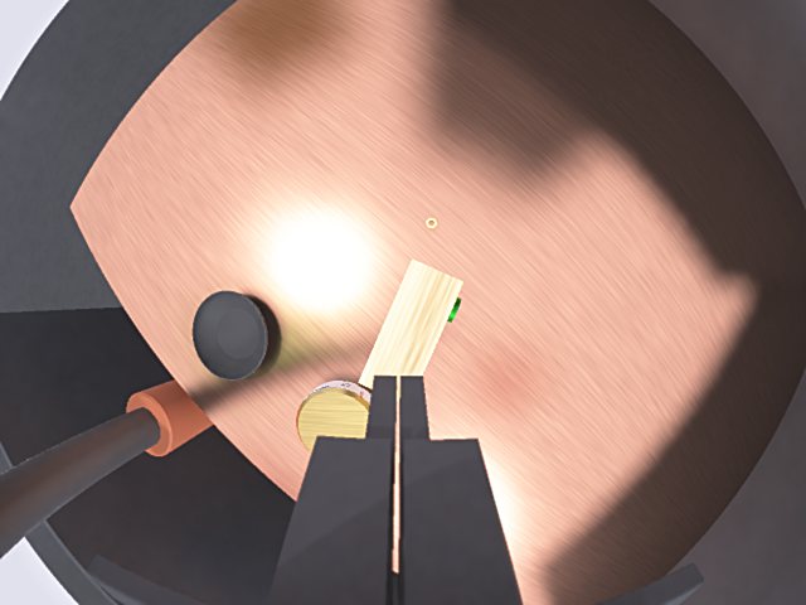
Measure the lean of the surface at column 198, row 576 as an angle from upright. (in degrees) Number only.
0

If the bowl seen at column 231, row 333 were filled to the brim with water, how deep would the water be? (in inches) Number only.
1

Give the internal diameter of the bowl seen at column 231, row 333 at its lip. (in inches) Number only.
4

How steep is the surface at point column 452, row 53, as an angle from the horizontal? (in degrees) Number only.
0

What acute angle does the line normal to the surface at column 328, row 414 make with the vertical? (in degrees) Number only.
0

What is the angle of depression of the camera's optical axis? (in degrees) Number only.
88

